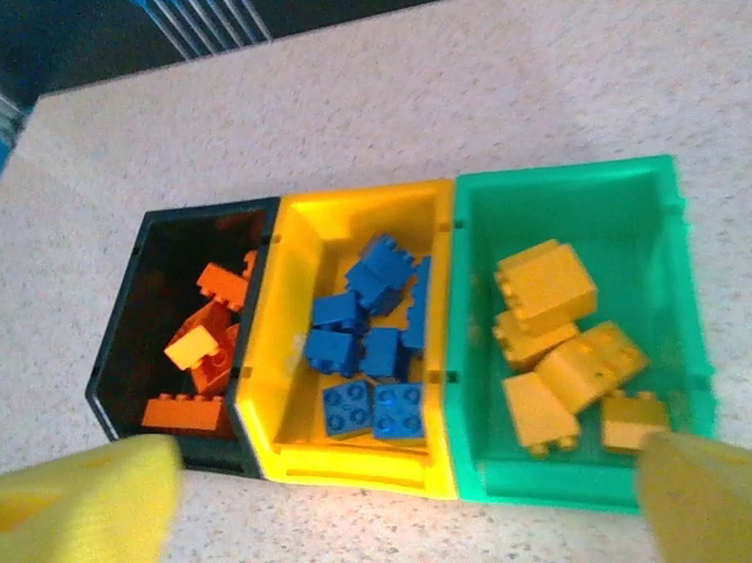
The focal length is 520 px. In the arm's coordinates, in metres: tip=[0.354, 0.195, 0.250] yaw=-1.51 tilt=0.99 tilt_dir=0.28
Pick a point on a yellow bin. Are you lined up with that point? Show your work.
Yellow bin: at (358, 456)
Where the gripper would land if it went straight down: (536, 519)
Error right in the image ≈ -0.090 m
Error up in the image ≈ 0.033 m
Image right, in the arm's axes = (cos(yaw), sin(yaw)) = (cos(-1.51), sin(-1.51)) = (0.061, -0.998)
Image up, in the arm's axes = (-sin(yaw), cos(yaw)) = (0.998, 0.061)
Move = error right × image right + error up × image up = -0.090 × (0.061, -0.998) + 0.033 × (0.998, 0.061) = (0.027, 0.092) m
Target = tip + move = (0.354, 0.195) + (0.027, 0.092) = (0.381, 0.287) m
Distance to move = √(0.027² + 0.092²) = 0.096 m
Lined up (within 0.02 m)? 0.096 ≥ 0.02, so no
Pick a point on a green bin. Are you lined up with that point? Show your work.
Green bin: at (556, 476)
Where the gripper would land if it went straight down: (536, 519)
Error right in the image ≈ 0.016 m
Error up in the image ≈ 0.018 m
Image right, in the arm's axes = (cos(yaw), sin(yaw)) = (cos(-1.51), sin(-1.51)) = (0.061, -0.998)
Image up, in the arm's axes = (-sin(yaw), cos(yaw)) = (0.998, 0.061)
Move = error right × image right + error up × image up = 0.016 × (0.061, -0.998) + 0.018 × (0.998, 0.061) = (0.019, -0.015) m
Target = tip + move = (0.354, 0.195) + (0.019, -0.015) = (0.373, 0.180) m
Distance to move = √(0.019² + (-0.015)²) = 0.024 m
Lined up (within 0.02 m)? 0.024 ≥ 0.02, so no
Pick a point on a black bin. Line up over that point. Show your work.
Black bin: at (120, 331)
Where the gripper would land if it went straight down: (536, 519)
Error right in the image ≈ -0.256 m
Error up in the image ≈ 0.118 m
Image right, in the arm's axes = (cos(yaw), sin(yaw)) = (cos(-1.51), sin(-1.51)) = (0.061, -0.998)
Image up, in the arm's axes = (-sin(yaw), cos(yaw)) = (0.998, 0.061)
Move = error right × image right + error up × image up = -0.256 × (0.061, -0.998) + 0.118 × (0.998, 0.061) = (0.102, 0.263) m
Target = tip + move = (0.354, 0.195) + (0.102, 0.263) = (0.456, 0.458) m
Distance to move = √(0.102² + 0.263²) = 0.282 m
Already lined up (within 0.02 m)? 0.282 ≥ 0.02, so no
